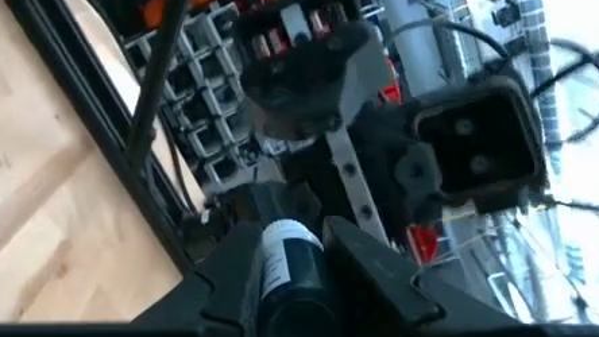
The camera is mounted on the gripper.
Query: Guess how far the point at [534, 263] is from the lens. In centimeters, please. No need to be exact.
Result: Approximately 464 centimeters.
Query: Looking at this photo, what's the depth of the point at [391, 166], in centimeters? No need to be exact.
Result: 20 centimeters.
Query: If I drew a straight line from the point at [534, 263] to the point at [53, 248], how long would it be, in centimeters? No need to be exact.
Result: Best guess: 506 centimeters.
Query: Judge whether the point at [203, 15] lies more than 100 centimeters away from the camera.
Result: Yes.
